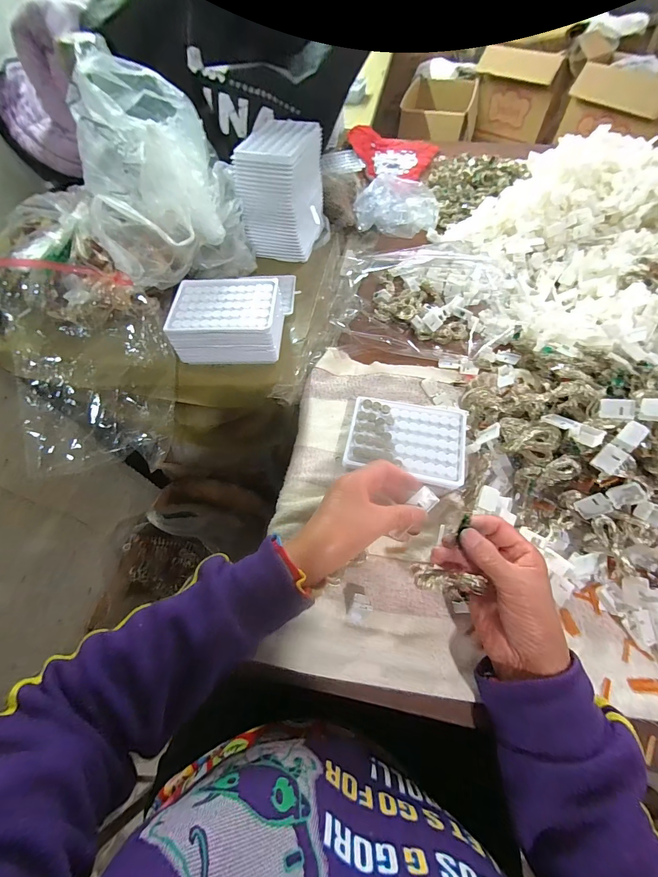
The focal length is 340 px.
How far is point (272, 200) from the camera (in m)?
0.490
